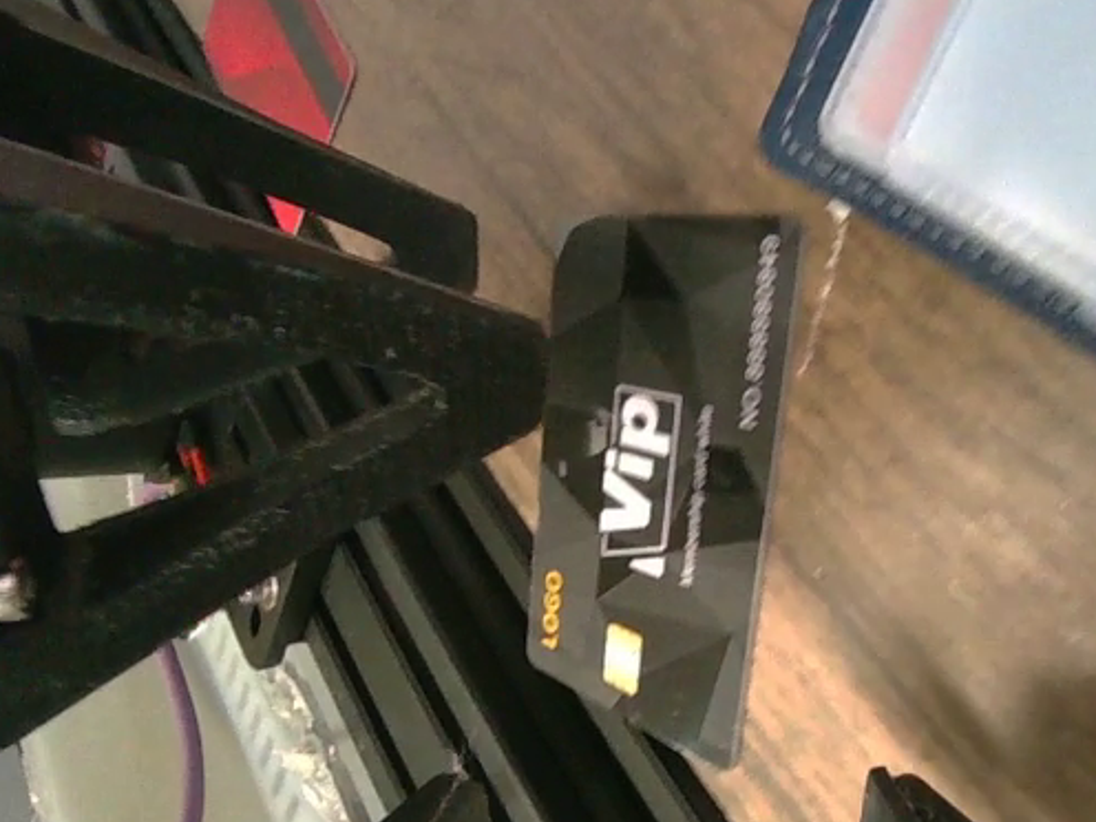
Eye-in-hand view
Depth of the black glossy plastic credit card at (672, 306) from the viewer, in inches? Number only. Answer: 5.4
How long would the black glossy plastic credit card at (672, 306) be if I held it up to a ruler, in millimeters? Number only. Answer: 85
